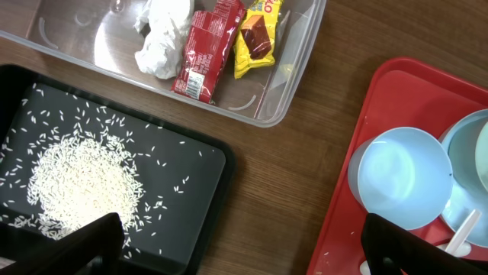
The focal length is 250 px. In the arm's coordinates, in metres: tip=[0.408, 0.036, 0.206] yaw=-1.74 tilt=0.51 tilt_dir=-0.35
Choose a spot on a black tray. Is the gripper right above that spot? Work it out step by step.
Black tray: pixel (26, 241)
Going straight down, the gripper lands at: (226, 172)
Offset right in the image ~ -0.228 m
Offset up in the image ~ -0.079 m
Image right, in the arm's axes = (cos(yaw), sin(yaw)) = (cos(-1.74), sin(-1.74)) = (-0.168, -0.986)
Image up, in the arm's axes = (-sin(yaw), cos(yaw)) = (0.986, -0.168)
Move = offset right * image right + offset up * image up = -0.228 * (-0.168, -0.986) + (-0.079) * (0.986, -0.168) = (-0.040, 0.238) m
Target = tip + move = (0.408, 0.036) + (-0.040, 0.238) = (0.368, 0.274) m
Distance to move = sqrt((-0.040)**2 + 0.238**2) = 0.241 m
Lined up (within 0.02 m)? 0.241 >= 0.02, so no
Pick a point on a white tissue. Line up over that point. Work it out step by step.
White tissue: pixel (166, 14)
Going straight down, the gripper lands at: (226, 172)
Offset right in the image ~ -0.067 m
Offset up in the image ~ 0.170 m
Image right, in the arm's axes = (cos(yaw), sin(yaw)) = (cos(-1.74), sin(-1.74)) = (-0.168, -0.986)
Image up, in the arm's axes = (-sin(yaw), cos(yaw)) = (0.986, -0.168)
Move = offset right * image right + offset up * image up = -0.067 * (-0.168, -0.986) + 0.170 * (0.986, -0.168) = (0.179, 0.038) m
Target = tip + move = (0.408, 0.036) + (0.179, 0.038) = (0.587, 0.074) m
Distance to move = sqrt(0.179**2 + 0.038**2) = 0.183 m
Lined up before the move (within 0.02 m)? 0.183 >= 0.02, so no
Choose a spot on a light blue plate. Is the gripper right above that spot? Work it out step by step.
Light blue plate: pixel (463, 202)
Going straight down, the gripper lands at: (226, 172)
Offset right in the image ~ 0.326 m
Offset up in the image ~ -0.044 m
Image right, in the arm's axes = (cos(yaw), sin(yaw)) = (cos(-1.74), sin(-1.74)) = (-0.168, -0.986)
Image up, in the arm's axes = (-sin(yaw), cos(yaw)) = (0.986, -0.168)
Move = offset right * image right + offset up * image up = 0.326 * (-0.168, -0.986) + (-0.044) * (0.986, -0.168) = (-0.098, -0.314) m
Target = tip + move = (0.408, 0.036) + (-0.098, -0.314) = (0.310, -0.278) m
Distance to move = sqrt((-0.098)**2 + (-0.314)**2) = 0.329 m
Lined up (within 0.02 m)? 0.329 >= 0.02, so no
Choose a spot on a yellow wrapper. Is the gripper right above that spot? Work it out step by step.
Yellow wrapper: pixel (256, 34)
Going straight down, the gripper lands at: (226, 172)
Offset right in the image ~ 0.030 m
Offset up in the image ~ 0.153 m
Image right, in the arm's axes = (cos(yaw), sin(yaw)) = (cos(-1.74), sin(-1.74)) = (-0.168, -0.986)
Image up, in the arm's axes = (-sin(yaw), cos(yaw)) = (0.986, -0.168)
Move = offset right * image right + offset up * image up = 0.030 * (-0.168, -0.986) + 0.153 * (0.986, -0.168) = (0.146, -0.055) m
Target = tip + move = (0.408, 0.036) + (0.146, -0.055) = (0.554, -0.019) m
Distance to move = sqrt(0.146**2 + (-0.055)**2) = 0.156 m
Lined up (within 0.02 m)? 0.156 >= 0.02, so no
